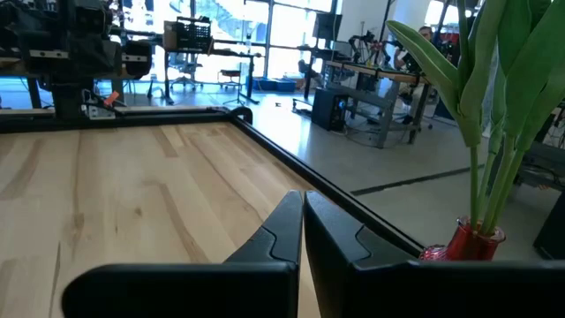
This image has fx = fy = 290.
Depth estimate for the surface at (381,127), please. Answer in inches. 124.9 inches
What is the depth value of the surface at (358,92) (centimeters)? 344.0 centimeters
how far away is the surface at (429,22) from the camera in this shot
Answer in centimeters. 378.5 centimeters
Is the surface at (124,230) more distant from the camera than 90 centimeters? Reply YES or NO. NO
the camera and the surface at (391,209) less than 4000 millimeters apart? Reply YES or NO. YES
